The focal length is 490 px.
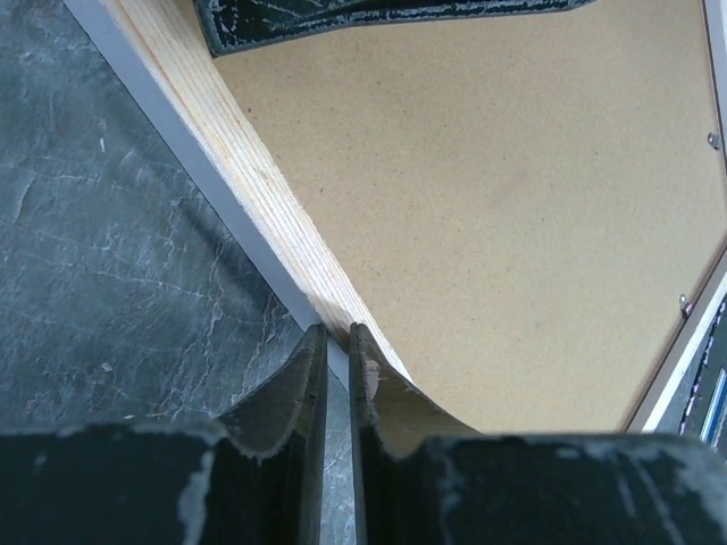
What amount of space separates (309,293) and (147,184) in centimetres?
5.4

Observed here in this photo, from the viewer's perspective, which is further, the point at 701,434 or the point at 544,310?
the point at 701,434

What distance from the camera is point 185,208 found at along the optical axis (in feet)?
0.441

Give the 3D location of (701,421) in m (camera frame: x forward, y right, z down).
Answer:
(0.420, 0.283, 0.125)

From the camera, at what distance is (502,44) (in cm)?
19.7

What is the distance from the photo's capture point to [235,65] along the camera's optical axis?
0.129m

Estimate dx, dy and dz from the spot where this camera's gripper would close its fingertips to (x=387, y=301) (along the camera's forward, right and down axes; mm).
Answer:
(25, 17, -9)

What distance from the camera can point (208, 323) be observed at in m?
0.142

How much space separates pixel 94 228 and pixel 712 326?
1.517 feet

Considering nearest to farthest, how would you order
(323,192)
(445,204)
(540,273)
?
(323,192)
(445,204)
(540,273)

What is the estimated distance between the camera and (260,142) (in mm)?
131

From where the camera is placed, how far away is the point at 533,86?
8.34 inches

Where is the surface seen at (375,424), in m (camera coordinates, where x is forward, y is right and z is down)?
(0.076, 0.002, 0.023)

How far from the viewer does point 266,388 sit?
0.093 m

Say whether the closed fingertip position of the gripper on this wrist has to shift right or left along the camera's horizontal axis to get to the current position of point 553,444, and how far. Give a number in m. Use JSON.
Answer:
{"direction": "right", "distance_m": 0.021}

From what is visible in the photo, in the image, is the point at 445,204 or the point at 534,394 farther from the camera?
the point at 534,394

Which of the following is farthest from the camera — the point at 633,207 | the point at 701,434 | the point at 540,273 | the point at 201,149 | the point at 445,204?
the point at 701,434

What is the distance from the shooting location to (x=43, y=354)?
0.116 metres

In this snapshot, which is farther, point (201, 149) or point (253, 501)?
point (201, 149)

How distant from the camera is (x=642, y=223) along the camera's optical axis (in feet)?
0.955

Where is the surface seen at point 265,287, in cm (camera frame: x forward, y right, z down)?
(15.3, -3.1, 0.5)

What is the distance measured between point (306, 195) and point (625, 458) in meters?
0.125

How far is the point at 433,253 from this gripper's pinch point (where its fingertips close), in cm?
5.6

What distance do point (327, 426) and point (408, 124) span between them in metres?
0.109

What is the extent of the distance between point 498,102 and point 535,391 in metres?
0.134

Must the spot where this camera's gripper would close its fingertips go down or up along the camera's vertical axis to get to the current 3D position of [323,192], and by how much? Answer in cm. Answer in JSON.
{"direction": "up", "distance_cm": 4.4}

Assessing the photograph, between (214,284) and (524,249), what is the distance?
14.0 centimetres
